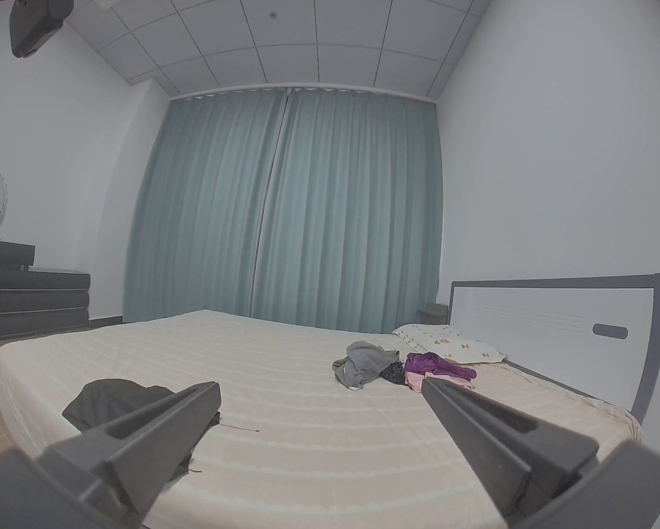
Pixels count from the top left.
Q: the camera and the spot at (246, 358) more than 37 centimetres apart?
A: Yes.
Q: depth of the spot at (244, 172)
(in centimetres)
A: 203.9 centimetres.
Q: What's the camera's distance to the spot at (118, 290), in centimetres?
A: 183.0 centimetres.
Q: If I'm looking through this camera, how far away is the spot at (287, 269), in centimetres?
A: 195.3 centimetres.
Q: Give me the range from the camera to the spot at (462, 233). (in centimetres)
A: 165.3 centimetres.
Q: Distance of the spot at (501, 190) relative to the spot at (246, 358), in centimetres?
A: 169.5 centimetres.
